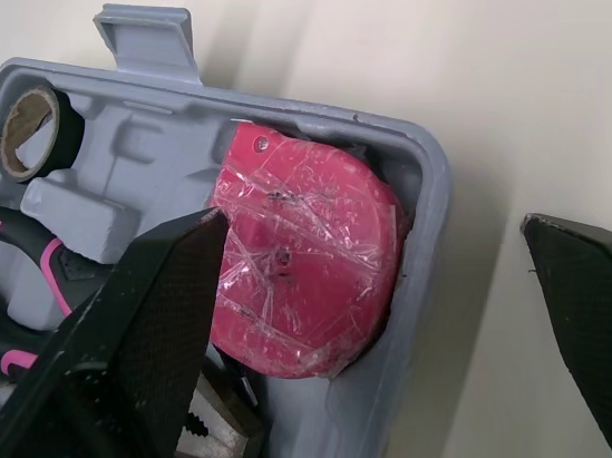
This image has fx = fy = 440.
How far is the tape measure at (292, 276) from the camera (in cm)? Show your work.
Physical size ≈ 5.9 cm
Endpoints: (263, 374), (331, 146)
Size in pixels = √((331 - 263)² + (374 - 146)²) = 238 px
Depth = focal length · physical size / size in pixels = 440 · 5.9 / 238 = 10.9 cm
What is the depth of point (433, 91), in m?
0.123
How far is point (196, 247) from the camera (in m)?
0.082
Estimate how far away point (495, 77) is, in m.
0.116
